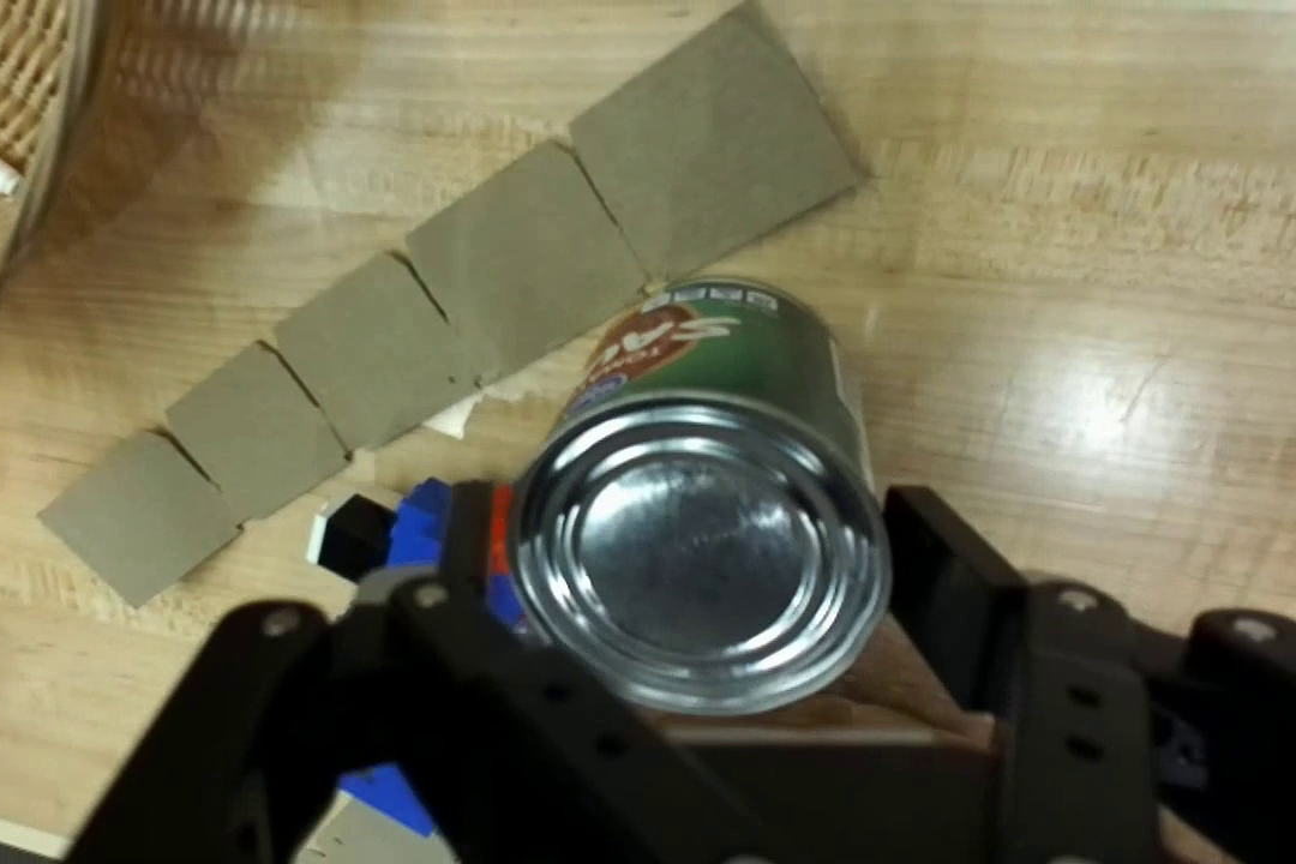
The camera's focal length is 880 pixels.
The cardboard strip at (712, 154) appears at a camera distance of 7.6 inches.
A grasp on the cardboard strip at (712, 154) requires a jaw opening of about 1.9 inches.
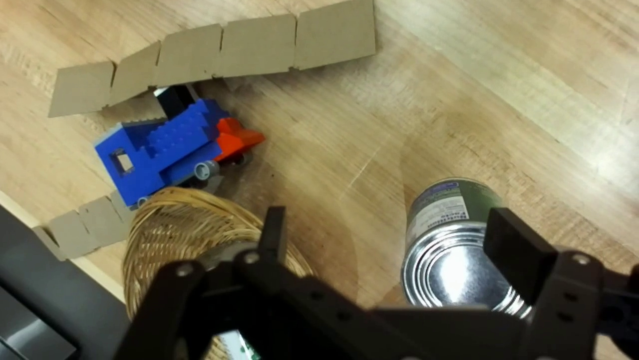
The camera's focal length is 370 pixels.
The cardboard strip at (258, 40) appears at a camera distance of 9.4 inches.
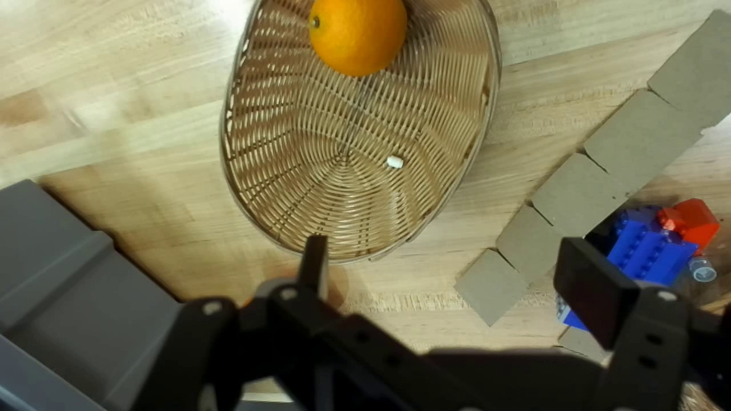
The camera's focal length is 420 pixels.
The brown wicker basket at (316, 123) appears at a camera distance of 12.7 inches.
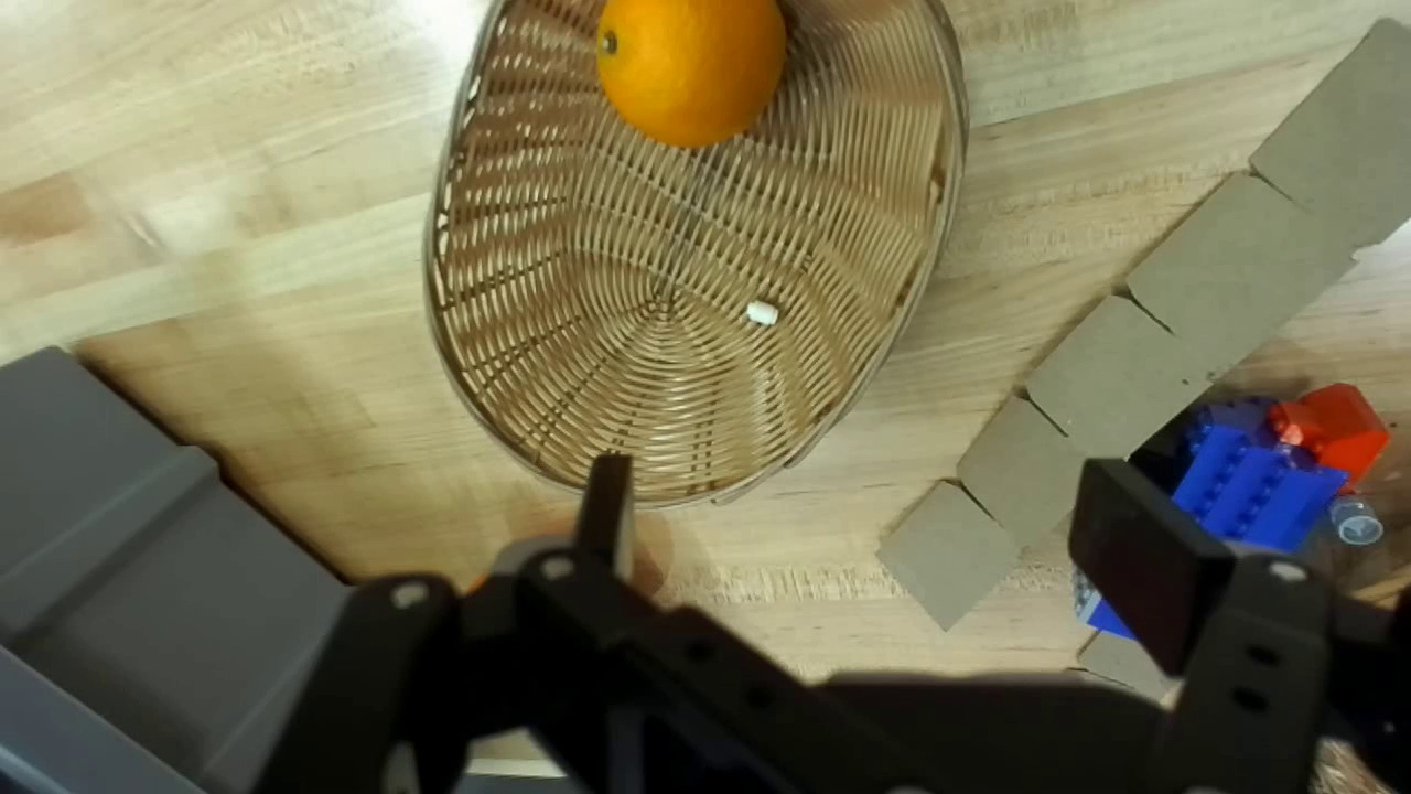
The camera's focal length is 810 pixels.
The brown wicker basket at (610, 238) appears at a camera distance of 12.7 inches.
